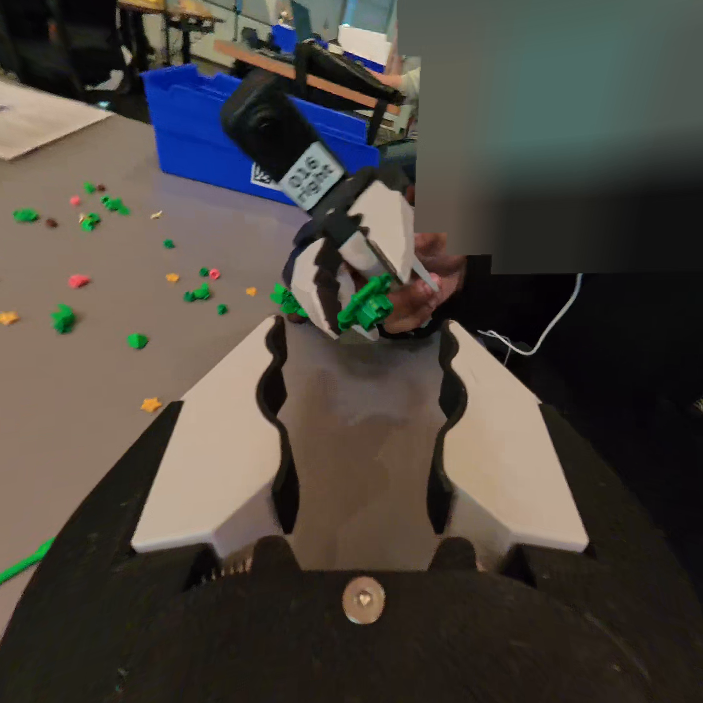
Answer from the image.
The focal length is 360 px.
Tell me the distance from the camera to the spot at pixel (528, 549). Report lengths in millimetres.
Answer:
59 mm
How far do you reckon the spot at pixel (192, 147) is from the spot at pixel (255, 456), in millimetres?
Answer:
509 mm
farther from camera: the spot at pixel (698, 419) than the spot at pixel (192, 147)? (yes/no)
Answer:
no
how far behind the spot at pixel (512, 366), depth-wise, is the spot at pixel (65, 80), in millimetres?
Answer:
1382 mm
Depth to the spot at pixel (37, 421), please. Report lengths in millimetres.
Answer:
197 mm
